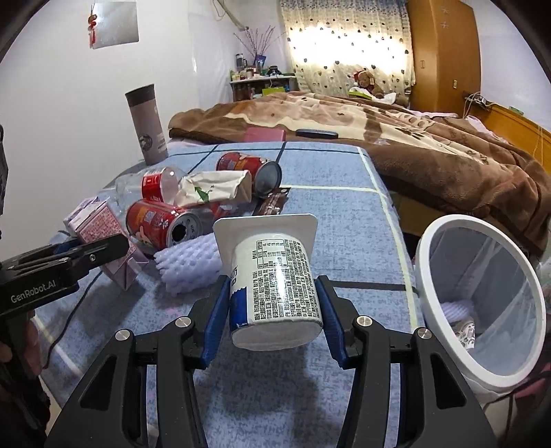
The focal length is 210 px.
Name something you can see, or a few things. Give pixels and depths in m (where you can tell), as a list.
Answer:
- yogurt cup [274, 283]: 0.095 m
- white-rimmed bin [482, 300]

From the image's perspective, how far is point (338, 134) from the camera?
0.65 m

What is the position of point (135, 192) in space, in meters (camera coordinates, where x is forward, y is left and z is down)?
(0.251, 0.188, -0.051)

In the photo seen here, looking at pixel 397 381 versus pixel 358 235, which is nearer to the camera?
pixel 397 381

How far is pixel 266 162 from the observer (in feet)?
0.81

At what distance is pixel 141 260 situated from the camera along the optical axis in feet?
0.50

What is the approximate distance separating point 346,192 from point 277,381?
0.761 ft

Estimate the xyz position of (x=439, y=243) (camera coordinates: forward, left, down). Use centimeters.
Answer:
(21.4, -22.5, 1.9)

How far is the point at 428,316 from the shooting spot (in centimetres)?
12.6

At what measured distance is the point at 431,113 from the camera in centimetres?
121.5

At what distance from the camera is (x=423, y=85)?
1.36m

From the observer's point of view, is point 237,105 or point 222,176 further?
point 237,105

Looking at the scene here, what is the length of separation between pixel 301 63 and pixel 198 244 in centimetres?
262.8

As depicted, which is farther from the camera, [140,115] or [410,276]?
[140,115]

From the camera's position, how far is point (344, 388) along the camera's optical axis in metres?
0.10

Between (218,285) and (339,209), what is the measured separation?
0.18 metres

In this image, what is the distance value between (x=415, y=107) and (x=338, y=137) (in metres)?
2.02

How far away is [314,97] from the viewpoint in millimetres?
1370
